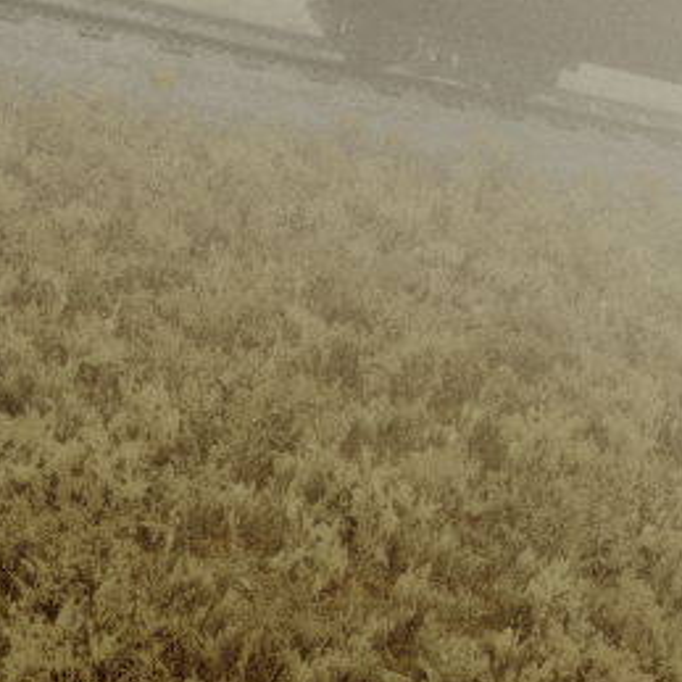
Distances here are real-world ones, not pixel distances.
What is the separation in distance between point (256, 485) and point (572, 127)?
31.8 feet

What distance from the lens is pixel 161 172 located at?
28.8 feet

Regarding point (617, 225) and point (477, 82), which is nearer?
point (617, 225)

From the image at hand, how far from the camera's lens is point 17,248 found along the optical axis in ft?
21.4

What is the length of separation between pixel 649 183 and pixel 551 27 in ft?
8.50

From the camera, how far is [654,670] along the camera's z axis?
431cm

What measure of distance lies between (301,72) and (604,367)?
7.12m

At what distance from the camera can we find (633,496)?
556 centimetres

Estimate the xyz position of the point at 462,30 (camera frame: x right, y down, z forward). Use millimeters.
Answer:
(1679, -4179, 11299)

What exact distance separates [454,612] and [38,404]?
9.29 ft

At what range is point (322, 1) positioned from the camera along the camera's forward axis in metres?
12.2

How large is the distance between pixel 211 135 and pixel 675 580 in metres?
6.76

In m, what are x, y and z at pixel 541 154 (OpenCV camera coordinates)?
(2.94, -2.71, 11.99)

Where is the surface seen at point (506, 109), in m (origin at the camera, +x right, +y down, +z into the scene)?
(2.64, -3.61, 12.99)

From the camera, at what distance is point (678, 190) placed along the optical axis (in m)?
12.4

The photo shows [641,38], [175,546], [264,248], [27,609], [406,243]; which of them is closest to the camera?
[27,609]

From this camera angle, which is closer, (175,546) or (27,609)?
(27,609)

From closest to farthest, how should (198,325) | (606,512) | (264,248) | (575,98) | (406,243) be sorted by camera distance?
(606,512) < (198,325) < (264,248) < (406,243) < (575,98)

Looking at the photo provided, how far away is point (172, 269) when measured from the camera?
24.2ft

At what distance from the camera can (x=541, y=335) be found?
736 centimetres

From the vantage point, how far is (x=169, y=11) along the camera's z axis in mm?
13029

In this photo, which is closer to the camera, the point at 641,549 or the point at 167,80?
the point at 641,549

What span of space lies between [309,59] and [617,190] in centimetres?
475
